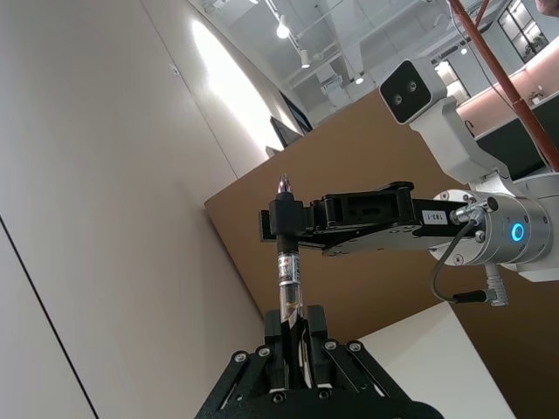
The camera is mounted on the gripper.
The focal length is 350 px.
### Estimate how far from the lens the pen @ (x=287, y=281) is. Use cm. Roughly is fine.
17 centimetres.

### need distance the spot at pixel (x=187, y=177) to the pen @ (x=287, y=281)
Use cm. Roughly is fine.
approx 97 centimetres

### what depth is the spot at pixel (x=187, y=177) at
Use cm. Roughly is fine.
It's 108 centimetres away.

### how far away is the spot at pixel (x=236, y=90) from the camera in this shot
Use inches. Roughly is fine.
It's roughly 88 inches from the lens.

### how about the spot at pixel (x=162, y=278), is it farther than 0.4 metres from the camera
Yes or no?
yes

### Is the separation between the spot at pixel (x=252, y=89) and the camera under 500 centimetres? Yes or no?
yes

